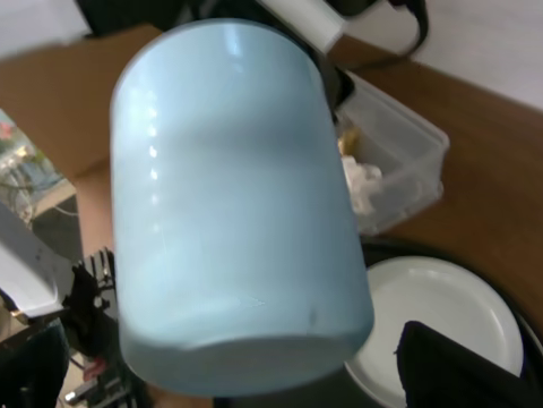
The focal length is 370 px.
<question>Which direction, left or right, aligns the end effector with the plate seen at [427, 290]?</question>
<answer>Right.</answer>
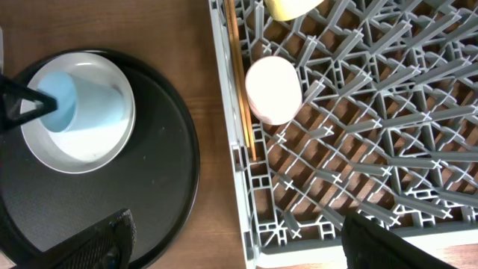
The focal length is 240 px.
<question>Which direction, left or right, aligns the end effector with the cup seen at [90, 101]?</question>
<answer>Left.</answer>
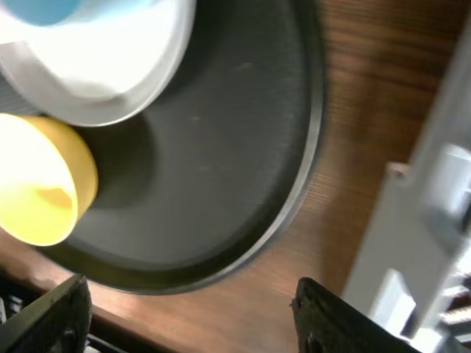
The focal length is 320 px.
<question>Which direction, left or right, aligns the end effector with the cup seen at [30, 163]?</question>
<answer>Left.</answer>
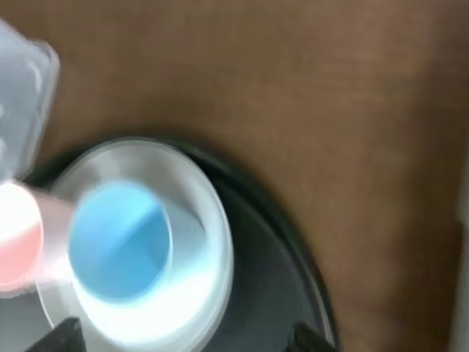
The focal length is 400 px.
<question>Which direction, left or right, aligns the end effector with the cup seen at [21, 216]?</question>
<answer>Left.</answer>
